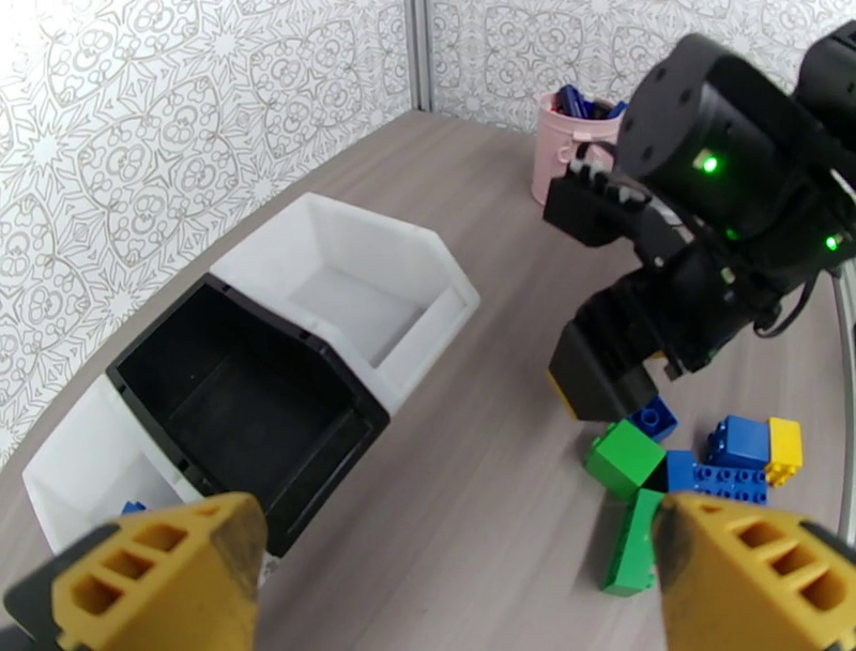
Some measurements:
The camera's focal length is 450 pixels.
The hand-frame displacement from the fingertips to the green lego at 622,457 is 10.6 cm to the right, 11.0 cm down and 12.2 cm forward.
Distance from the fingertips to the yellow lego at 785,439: 28.8 cm.
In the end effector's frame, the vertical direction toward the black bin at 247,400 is down.
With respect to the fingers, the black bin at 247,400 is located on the left.
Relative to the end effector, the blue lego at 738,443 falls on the right.
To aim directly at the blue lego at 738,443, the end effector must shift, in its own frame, down.
